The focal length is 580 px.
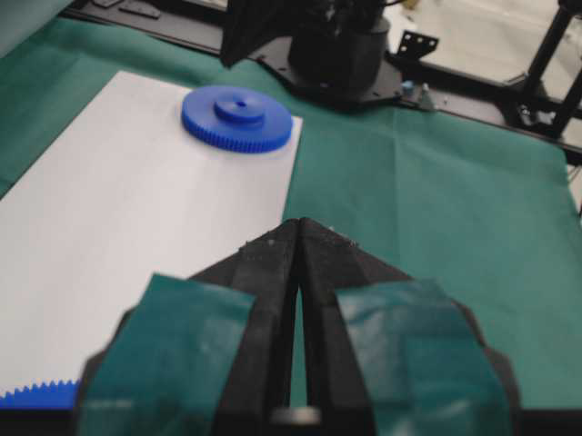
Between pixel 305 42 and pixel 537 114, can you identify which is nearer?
pixel 305 42

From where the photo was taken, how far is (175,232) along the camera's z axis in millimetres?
472

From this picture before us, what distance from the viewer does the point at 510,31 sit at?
3606 mm

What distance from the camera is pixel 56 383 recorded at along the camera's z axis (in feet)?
1.128

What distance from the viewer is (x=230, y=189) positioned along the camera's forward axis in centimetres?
53.5

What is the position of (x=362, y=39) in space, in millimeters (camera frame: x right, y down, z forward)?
(98, -211, 697)

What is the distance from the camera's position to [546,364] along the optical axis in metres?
0.453

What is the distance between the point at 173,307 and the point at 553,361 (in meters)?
0.452

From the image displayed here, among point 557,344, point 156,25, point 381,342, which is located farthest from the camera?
point 156,25

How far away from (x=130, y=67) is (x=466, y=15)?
3.439 metres

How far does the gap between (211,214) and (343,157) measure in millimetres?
189

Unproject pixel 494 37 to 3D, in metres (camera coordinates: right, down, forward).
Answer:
(1.261, -1.050, 3.420)

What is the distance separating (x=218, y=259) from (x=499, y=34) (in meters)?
3.519

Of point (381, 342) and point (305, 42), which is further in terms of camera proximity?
point (305, 42)

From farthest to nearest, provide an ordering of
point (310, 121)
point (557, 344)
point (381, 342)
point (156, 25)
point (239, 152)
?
point (156, 25), point (310, 121), point (239, 152), point (557, 344), point (381, 342)

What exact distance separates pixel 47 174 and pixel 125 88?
17.8cm

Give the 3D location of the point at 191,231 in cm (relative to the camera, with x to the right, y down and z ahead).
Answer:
(-7.4, 1.4, 47.8)

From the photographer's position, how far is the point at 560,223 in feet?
2.044

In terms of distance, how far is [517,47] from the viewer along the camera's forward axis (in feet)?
11.055

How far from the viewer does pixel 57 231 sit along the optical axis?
1.453 ft

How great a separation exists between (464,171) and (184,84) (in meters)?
0.340

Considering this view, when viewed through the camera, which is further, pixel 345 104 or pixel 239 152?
pixel 345 104

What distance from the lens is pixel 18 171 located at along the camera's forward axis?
1.600ft
